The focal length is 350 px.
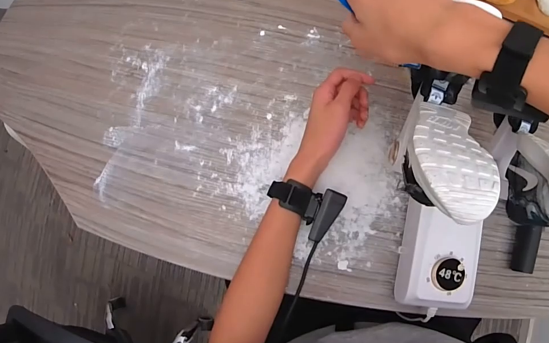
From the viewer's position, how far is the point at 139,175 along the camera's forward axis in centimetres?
50.9

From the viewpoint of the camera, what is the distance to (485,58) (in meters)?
0.191

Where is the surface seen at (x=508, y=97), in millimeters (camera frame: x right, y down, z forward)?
(151, -48, 189)

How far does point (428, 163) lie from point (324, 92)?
0.232 metres

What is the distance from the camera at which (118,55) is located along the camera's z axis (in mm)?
565

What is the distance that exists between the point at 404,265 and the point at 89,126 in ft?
1.763

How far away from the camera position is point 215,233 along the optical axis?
48.2 centimetres

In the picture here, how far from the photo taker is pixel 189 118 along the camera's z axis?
525 millimetres

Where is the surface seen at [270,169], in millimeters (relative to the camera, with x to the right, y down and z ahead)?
(-6, -2, 501)

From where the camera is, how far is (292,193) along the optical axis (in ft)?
1.385

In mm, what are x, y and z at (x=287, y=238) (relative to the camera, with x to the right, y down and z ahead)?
(15, 82, 427)

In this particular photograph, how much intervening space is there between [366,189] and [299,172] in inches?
4.58

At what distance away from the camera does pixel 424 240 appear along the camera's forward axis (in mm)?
395

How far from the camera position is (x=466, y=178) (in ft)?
0.773

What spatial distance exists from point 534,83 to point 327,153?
0.908 feet

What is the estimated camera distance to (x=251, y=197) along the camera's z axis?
49.3cm
